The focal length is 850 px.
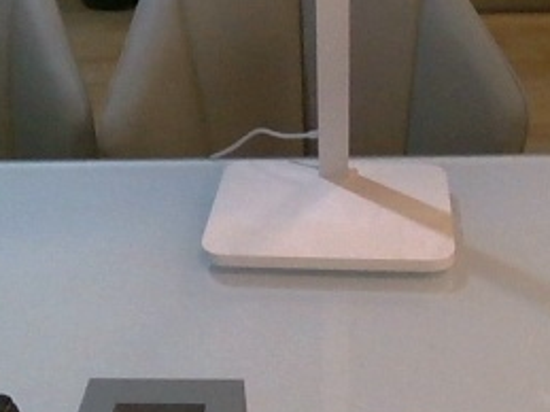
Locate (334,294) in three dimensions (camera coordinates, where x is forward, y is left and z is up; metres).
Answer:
(0.696, -0.049, -0.073)

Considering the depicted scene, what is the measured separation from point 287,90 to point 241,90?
5.8 centimetres

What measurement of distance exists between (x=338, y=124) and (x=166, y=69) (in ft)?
0.908

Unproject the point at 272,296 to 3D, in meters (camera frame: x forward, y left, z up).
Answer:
(0.697, 0.001, -0.075)

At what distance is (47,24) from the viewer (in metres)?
1.004

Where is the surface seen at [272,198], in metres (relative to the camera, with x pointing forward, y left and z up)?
(0.780, 0.002, 0.006)

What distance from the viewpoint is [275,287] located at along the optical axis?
2.324ft

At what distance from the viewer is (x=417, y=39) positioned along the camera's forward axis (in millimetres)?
995

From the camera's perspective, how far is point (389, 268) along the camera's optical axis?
695mm

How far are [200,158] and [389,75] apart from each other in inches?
10.06

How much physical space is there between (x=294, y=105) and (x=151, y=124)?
0.182 metres

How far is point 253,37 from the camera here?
39.41 inches

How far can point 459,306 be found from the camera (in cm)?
67.2

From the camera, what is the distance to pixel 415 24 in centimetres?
99.4

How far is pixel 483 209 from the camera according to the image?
80.0 cm

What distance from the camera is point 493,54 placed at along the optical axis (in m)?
0.963

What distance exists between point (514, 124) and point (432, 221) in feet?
0.871
